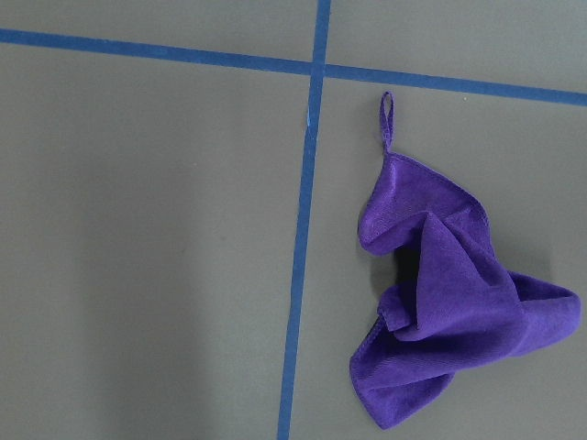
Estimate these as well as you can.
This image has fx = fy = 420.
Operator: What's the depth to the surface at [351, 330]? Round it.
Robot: 35 centimetres
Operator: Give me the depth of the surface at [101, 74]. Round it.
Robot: 32 centimetres
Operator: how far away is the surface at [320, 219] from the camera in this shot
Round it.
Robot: 34 centimetres
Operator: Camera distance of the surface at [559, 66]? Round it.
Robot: 35 centimetres
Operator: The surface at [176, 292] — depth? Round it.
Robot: 34 centimetres
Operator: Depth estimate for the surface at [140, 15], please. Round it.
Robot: 32 centimetres
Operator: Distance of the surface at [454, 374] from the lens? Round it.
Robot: 36 centimetres
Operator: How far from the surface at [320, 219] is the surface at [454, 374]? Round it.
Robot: 18 centimetres
